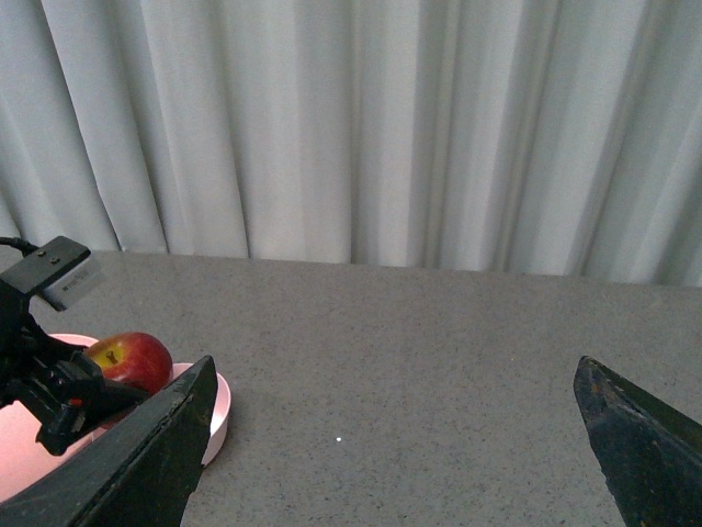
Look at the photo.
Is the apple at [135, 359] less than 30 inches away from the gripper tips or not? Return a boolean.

true

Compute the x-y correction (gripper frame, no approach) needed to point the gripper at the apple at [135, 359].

left: 7.5 inches; down: 7.0 inches

